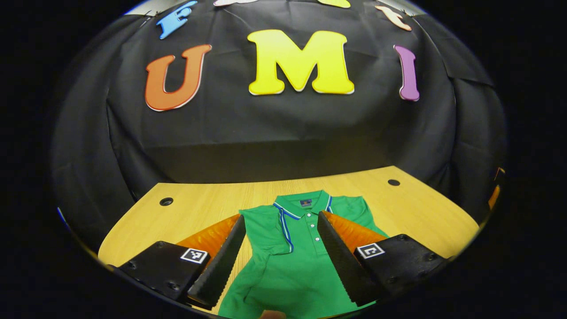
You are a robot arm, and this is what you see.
Next, the distance between the table at column 203, row 208 and the shirt at column 301, row 266. Round it.

14 in

Taking depth into account, what's the distance between the spot at pixel column 389, row 182 and the spot at pixel column 310, row 62? Round it.

24 in

Is the table at column 203, row 208 nearer to the point the photo was taken from than the shirt at column 301, row 266? Return a boolean.

false

